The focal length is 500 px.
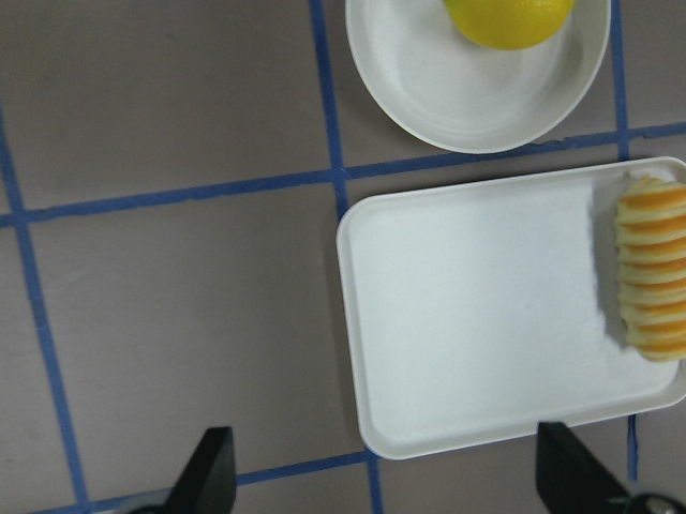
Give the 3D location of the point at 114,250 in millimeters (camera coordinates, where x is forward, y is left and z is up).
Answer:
(378, 175, 5)

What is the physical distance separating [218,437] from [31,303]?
315mm

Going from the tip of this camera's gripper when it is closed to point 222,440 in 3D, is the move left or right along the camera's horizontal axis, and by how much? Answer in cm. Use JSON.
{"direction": "left", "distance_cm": 4.5}

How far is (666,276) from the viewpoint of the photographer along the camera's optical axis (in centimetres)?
38.8

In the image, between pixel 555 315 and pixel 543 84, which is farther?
pixel 555 315

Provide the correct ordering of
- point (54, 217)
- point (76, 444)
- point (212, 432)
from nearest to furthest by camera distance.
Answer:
point (212, 432) → point (54, 217) → point (76, 444)

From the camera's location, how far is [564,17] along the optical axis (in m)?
0.34

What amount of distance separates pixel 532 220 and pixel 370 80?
0.575 feet

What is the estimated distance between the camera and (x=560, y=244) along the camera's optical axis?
16.46 inches

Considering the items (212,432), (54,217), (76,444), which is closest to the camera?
(212,432)

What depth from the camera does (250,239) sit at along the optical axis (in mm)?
389

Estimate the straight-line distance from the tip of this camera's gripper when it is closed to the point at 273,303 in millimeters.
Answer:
249

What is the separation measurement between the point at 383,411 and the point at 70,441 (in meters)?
0.25

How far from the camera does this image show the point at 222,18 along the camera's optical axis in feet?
1.19

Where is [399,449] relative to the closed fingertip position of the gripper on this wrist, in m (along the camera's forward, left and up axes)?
(0.266, -0.034, -0.107)

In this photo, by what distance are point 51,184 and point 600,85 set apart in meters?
0.43

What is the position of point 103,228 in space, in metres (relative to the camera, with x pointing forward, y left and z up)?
(0.375, 0.182, 0.021)

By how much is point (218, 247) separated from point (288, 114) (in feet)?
0.38

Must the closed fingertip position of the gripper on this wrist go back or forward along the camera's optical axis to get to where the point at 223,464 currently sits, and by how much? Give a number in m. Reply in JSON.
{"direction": "back", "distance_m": 0.027}

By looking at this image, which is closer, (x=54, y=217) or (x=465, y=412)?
(x=54, y=217)

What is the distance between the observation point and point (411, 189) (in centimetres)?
39.9

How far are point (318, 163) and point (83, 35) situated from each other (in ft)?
0.62

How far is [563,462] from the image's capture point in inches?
5.00

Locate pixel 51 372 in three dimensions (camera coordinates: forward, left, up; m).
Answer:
(0.386, 0.228, -0.090)

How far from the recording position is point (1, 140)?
0.36 metres

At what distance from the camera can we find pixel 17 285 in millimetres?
374

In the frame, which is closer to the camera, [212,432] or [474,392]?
[212,432]
